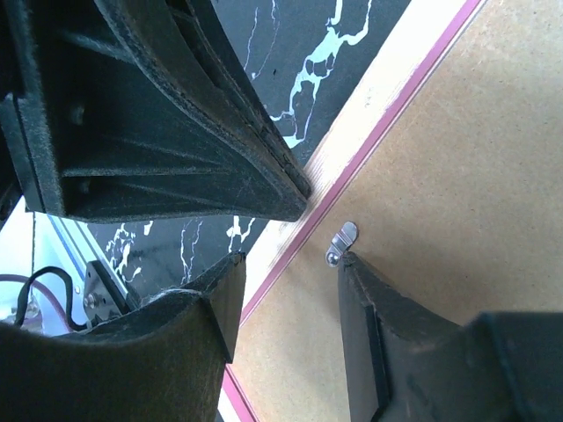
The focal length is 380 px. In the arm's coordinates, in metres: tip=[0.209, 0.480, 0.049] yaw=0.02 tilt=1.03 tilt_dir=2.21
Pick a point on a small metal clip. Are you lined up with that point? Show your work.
Small metal clip: at (346, 236)
Where the gripper would land if it went straight down: (321, 253)
Gap right in the picture ≈ 0.014 m
Gap up in the picture ≈ 0.009 m
Picture right, in the arm's axes = (cos(yaw), sin(yaw)) = (cos(0.02), sin(0.02)) = (1.000, 0.020)
Picture up, in the arm's axes = (-sin(yaw), cos(yaw)) = (-0.020, 1.000)
Move = gap right × picture right + gap up × picture up = 0.014 × (1.000, 0.020) + 0.009 × (-0.020, 1.000) = (0.014, 0.009) m
Target = tip + move = (0.209, 0.480) + (0.014, 0.009) = (0.223, 0.489) m
Distance to move = √(0.014² + 0.009²) = 0.017 m
Lined up (within 0.02 m)? 0.017 < 0.02, so yes
